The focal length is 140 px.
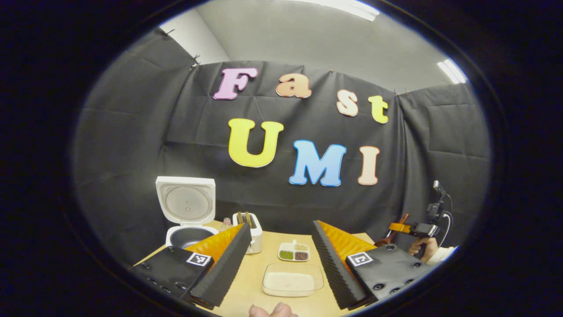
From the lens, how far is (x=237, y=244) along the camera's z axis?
104mm

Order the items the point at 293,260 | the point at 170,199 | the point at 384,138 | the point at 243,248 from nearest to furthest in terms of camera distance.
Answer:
the point at 243,248
the point at 170,199
the point at 293,260
the point at 384,138

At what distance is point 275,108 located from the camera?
926 millimetres

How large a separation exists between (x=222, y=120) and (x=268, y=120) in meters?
0.338

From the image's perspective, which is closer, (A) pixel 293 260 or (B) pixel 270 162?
(A) pixel 293 260

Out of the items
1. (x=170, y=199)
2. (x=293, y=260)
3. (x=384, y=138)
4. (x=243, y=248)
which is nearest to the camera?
(x=243, y=248)

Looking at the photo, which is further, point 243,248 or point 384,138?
point 384,138

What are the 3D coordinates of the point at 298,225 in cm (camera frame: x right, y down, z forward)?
(12.4, 53.5, 92.9)

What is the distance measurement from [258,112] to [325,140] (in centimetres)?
51.6

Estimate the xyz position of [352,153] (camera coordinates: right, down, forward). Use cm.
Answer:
(50.0, -6.1, 90.5)

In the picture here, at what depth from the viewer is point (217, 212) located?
0.891 metres

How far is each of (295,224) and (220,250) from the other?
0.966 meters

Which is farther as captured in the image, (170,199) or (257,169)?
(257,169)

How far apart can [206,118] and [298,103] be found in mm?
692

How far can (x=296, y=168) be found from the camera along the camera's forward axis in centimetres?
92.2

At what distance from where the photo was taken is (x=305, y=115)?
3.017 ft

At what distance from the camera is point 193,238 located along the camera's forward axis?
1.671ft

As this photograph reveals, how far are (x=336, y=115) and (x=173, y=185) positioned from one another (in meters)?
1.089

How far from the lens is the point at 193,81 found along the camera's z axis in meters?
0.906

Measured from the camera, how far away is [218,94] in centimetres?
92.0

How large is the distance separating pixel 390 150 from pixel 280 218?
3.466ft

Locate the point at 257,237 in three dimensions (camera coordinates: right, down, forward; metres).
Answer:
(-0.120, 0.433, 0.598)

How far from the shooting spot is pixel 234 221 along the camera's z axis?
0.671 metres
